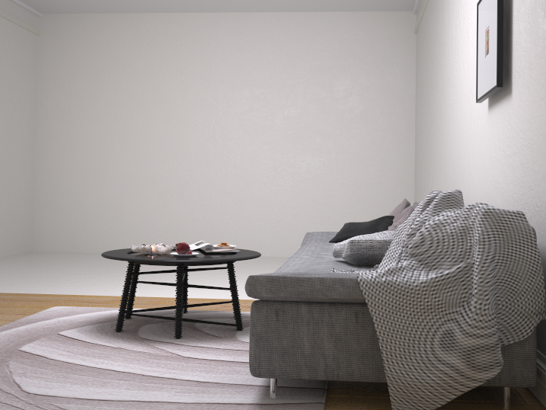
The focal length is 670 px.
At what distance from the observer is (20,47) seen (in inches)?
343

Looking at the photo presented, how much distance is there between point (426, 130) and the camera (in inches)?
285

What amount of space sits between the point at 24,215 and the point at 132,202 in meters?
1.40

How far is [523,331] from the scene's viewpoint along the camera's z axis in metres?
2.45

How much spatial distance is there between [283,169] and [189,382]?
20.0ft

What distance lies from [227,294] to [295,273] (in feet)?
9.86

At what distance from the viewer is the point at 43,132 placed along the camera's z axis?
9.21 meters

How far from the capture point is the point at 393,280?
2.48 meters

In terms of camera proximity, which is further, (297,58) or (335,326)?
(297,58)

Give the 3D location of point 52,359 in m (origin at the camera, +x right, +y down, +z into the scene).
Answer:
(-1.03, 0.72, 3.25)

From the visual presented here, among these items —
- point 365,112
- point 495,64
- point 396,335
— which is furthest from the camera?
point 365,112

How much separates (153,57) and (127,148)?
49.6 inches

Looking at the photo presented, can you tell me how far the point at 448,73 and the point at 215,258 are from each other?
2.83 m

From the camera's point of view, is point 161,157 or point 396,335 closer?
point 396,335

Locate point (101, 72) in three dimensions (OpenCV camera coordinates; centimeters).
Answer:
(-230, -179, 911)

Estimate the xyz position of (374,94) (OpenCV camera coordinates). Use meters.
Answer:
(1.31, -1.43, 8.66)

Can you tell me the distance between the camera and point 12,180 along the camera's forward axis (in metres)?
8.65

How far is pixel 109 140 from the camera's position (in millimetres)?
9107

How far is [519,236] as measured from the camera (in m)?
2.45

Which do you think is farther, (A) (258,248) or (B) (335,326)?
(A) (258,248)

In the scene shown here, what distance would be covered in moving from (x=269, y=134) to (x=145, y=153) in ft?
5.51

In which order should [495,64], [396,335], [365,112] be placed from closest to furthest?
[396,335]
[495,64]
[365,112]

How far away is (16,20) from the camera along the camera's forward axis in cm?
856
